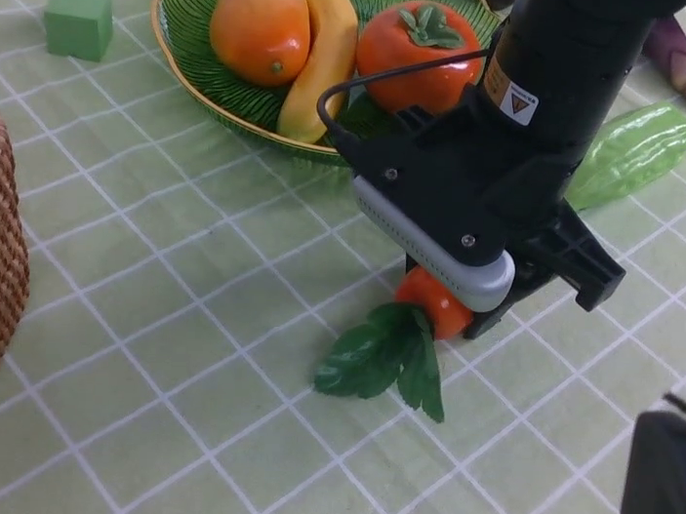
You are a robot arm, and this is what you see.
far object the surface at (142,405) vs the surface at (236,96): the surface at (236,96)
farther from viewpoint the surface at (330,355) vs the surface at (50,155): the surface at (50,155)
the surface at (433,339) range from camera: 46.4 cm
